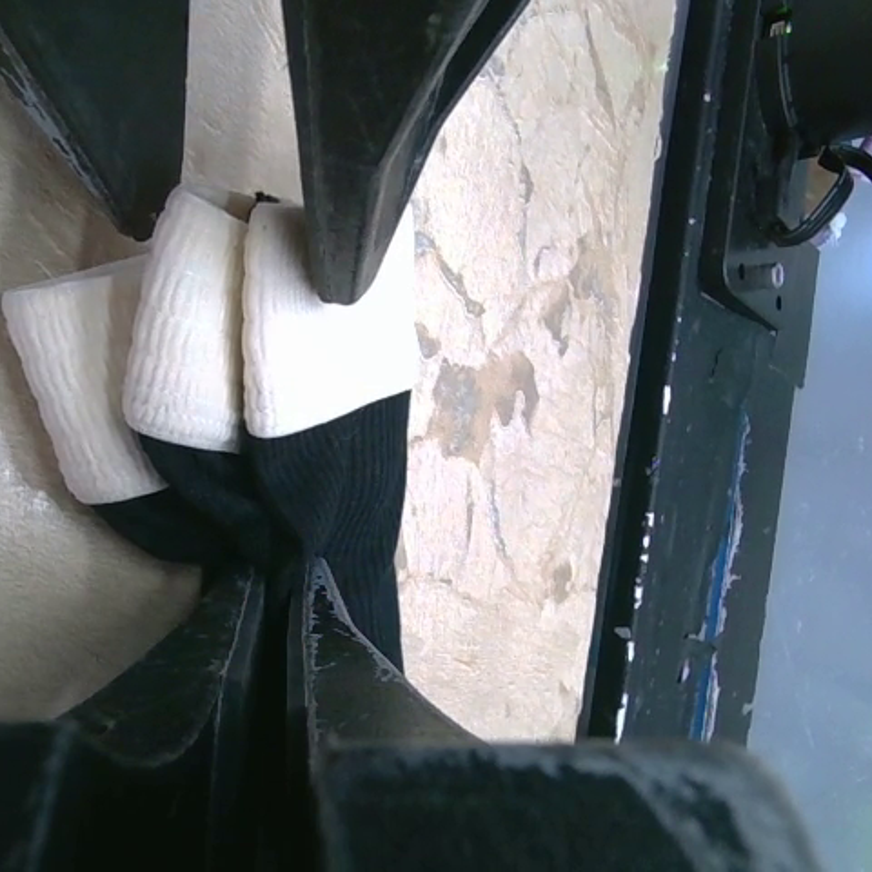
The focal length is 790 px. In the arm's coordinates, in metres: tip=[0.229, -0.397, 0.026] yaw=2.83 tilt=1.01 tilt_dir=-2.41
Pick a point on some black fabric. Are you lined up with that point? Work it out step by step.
Black fabric: at (331, 471)
Going straight down, the gripper lands at: (239, 558)
Offset right in the image ≈ -0.002 m
Offset up in the image ≈ 0.018 m
Image right, in the arm's axes = (cos(yaw), sin(yaw)) = (cos(2.83), sin(2.83)) = (-0.952, 0.307)
Image up, in the arm's axes = (-sin(yaw), cos(yaw)) = (-0.307, -0.952)
Move = offset right × image right + offset up × image up = -0.002 × (-0.952, 0.307) + 0.018 × (-0.307, -0.952) = (-0.004, -0.018) m
Goal = tip + move = (0.229, -0.397) + (-0.004, -0.018) = (0.225, -0.415) m
Length of the move = √((-0.004)² + (-0.018)²) = 0.018 m
Lined up (within 0.02 m)? 0.018 < 0.02, so yes
